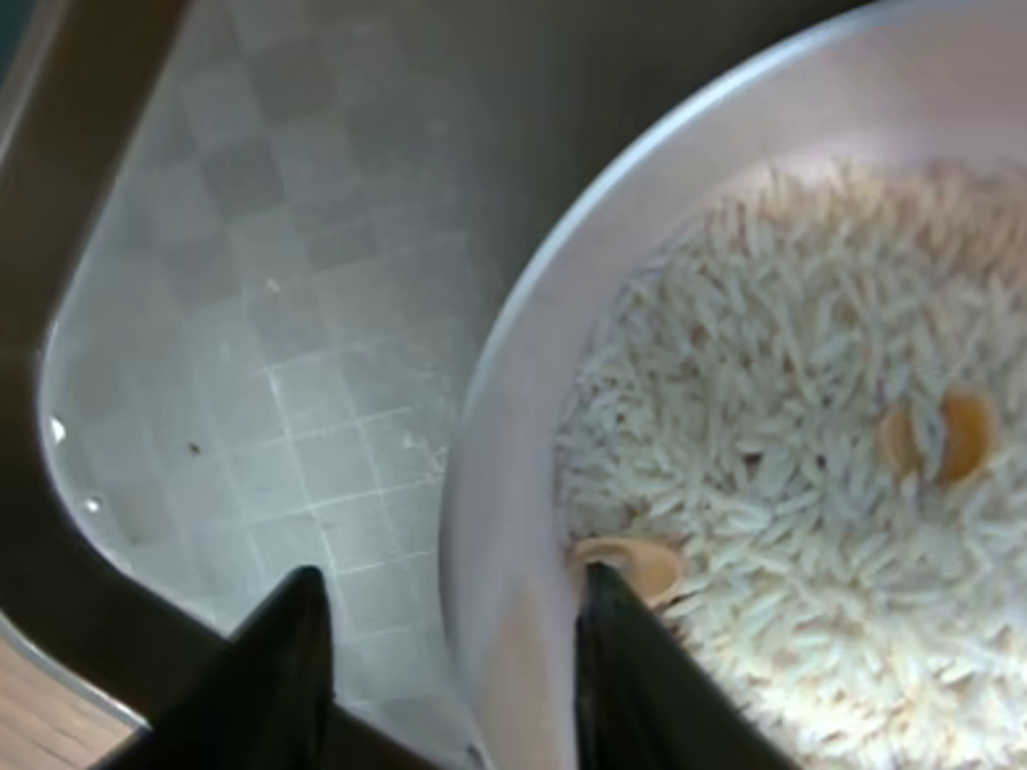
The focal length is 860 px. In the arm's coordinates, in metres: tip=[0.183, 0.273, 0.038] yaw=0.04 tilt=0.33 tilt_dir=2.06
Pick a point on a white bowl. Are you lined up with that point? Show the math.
White bowl: at (518, 513)
Going straight down, the gripper lands at: (454, 602)
Error right in the picture ≈ 0.006 m
Error up in the picture ≈ 0.008 m
Picture right, in the arm's axes = (cos(yaw), sin(yaw)) = (cos(0.04), sin(0.04)) = (0.999, 0.040)
Picture up, in the arm's axes = (-sin(yaw), cos(yaw)) = (-0.040, 0.999)
Move = error right · picture right + error up · picture up = 0.006 · (0.999, 0.040) + 0.008 · (-0.040, 0.999) = (0.006, 0.008) m
Target = tip + move = (0.183, 0.273) + (0.006, 0.008) = (0.189, 0.281) m
Distance to move = √(0.006² + 0.008²) = 0.010 m
Lined up (within 0.02 m)? 0.010 < 0.02, so yes
